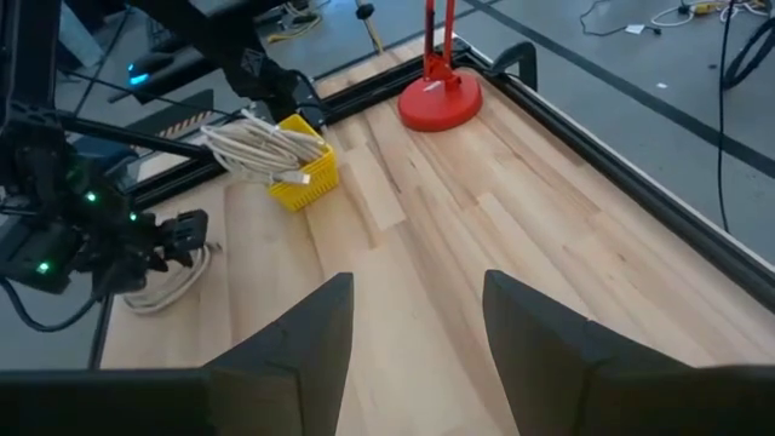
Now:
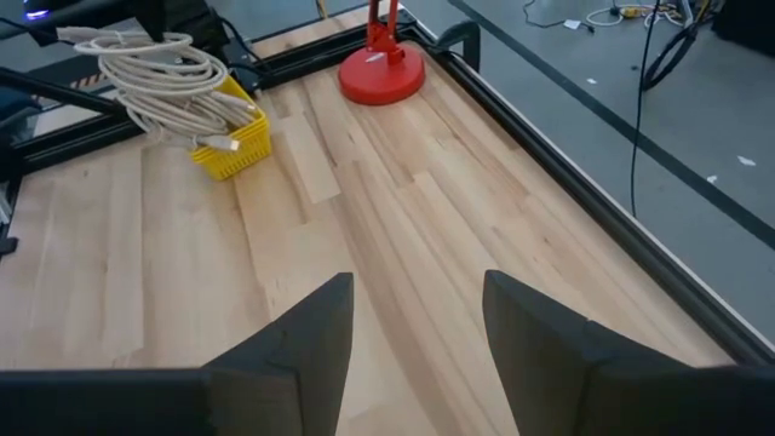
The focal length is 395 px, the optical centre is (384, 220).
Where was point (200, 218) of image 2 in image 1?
[277, 247]
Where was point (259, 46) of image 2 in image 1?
[323, 84]
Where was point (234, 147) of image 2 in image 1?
[305, 180]
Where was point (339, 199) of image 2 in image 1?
[405, 224]
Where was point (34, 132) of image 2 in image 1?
[138, 178]
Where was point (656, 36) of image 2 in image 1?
[736, 30]
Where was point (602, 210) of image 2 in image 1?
[683, 222]
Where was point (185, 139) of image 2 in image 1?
[263, 176]
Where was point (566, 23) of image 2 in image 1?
[628, 29]
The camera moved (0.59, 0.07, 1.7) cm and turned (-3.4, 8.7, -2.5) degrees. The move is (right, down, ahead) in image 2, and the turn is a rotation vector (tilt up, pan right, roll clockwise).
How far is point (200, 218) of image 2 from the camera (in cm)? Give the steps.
In image 1: (277, 247)
Lens distortion: small
With the camera's turn undone = (277, 247) rotated by (3.4, -8.7, 2.5) degrees = (209, 218)
Parallax in x = 209 - 200 = 9 px, too small to triangulate
Depth: about 53.9 cm
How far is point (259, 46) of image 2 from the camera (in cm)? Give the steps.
In image 1: (323, 84)
Lens distortion: small
With the camera's turn undone = (323, 84) rotated by (3.4, -8.7, 2.5) degrees = (264, 48)
Parallax in x = 264 - 259 = 5 px, too small to triangulate
Depth: about 81.2 cm
